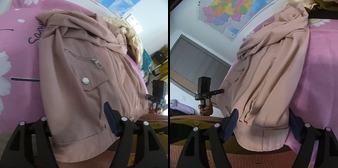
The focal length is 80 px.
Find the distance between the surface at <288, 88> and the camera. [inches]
about 3.9 inches
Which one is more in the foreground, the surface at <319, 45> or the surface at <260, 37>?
the surface at <319, 45>
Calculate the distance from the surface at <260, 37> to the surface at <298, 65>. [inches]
about 7.5 inches
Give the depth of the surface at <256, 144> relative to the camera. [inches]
about 3.4 inches
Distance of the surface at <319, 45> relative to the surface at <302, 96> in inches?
about 4.6 inches
